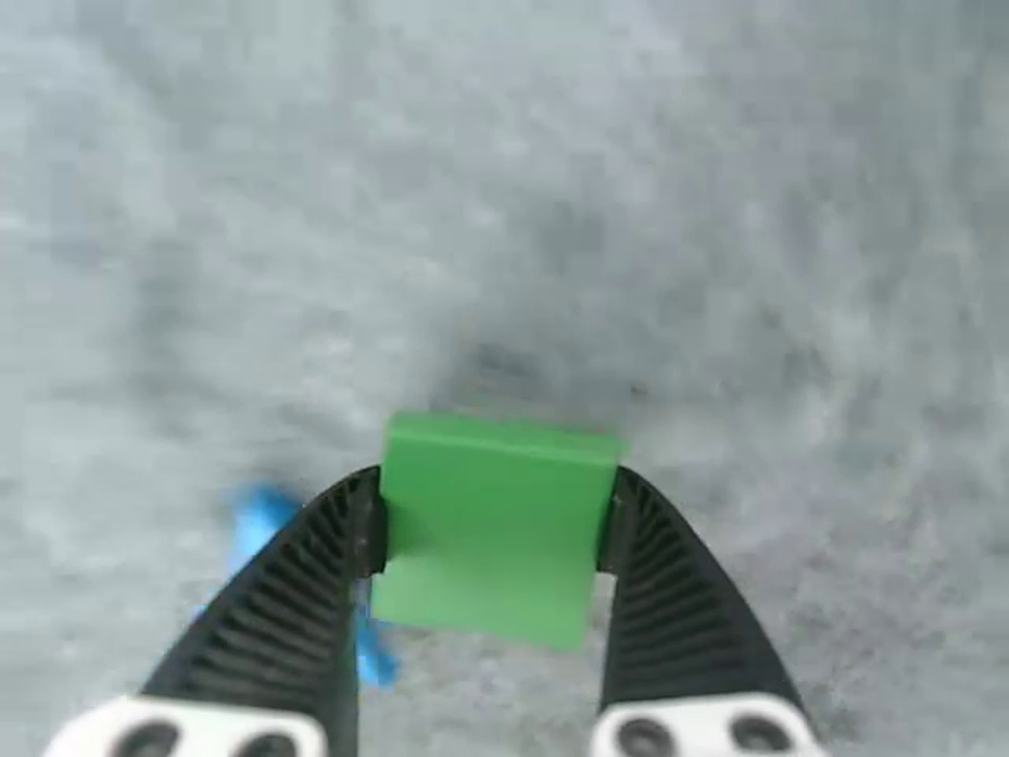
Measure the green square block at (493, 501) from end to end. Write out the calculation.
Actual span: about 3.8 cm
Edges: (474, 630), (506, 422)
Apparent span = sqrt((506 - 474)^2 + (630 - 422)^2) = 210 px
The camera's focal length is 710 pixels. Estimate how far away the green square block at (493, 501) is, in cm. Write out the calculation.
Depth = focal length * actual span / apparent span = 710 * 3.8 / 210 = 12.8 cm
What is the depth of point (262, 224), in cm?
12.1
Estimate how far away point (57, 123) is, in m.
0.11
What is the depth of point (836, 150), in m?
0.12
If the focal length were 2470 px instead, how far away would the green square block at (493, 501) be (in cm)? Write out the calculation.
Depth = focal length * actual span / apparent span = 2470 * 3.8 / 210 = 44.7 cm
